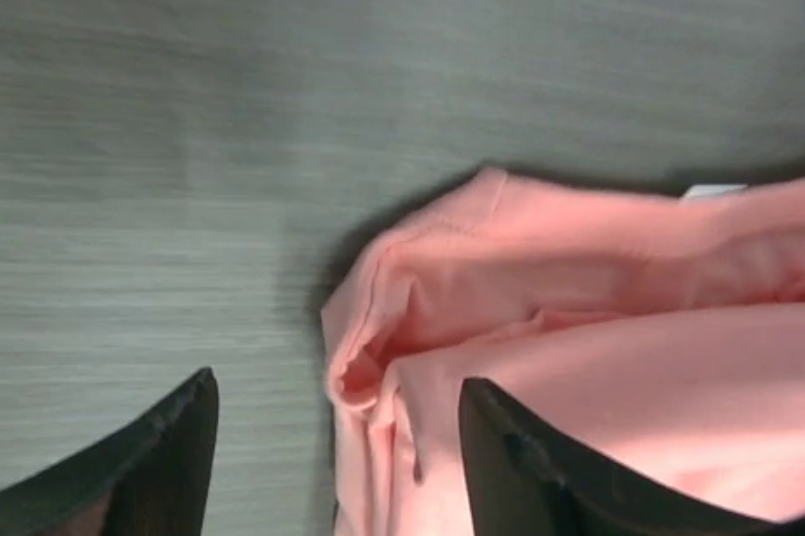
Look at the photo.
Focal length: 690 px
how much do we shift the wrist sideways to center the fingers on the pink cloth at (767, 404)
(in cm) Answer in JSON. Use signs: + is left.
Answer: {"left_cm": -12.3}
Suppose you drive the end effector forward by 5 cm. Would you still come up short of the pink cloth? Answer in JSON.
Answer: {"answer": false}
